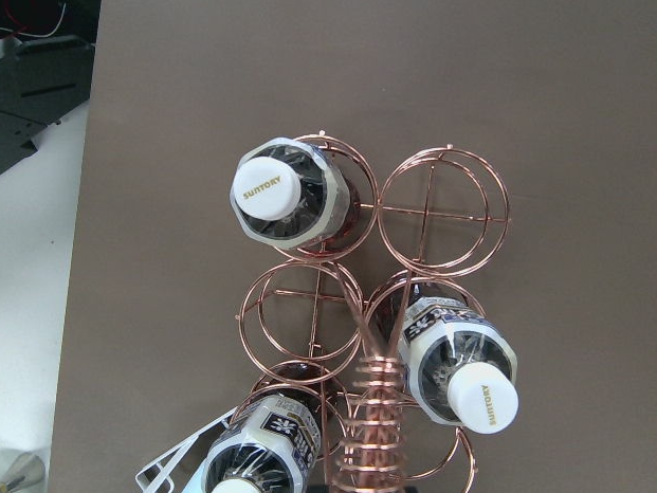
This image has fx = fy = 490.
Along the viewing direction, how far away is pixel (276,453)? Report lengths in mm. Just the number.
288
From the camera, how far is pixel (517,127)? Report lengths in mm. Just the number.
435
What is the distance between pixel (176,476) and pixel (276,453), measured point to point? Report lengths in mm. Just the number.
223
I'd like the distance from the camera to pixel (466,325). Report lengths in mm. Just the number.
289
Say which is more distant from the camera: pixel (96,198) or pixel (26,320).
pixel (26,320)
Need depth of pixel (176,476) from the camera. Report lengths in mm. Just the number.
458
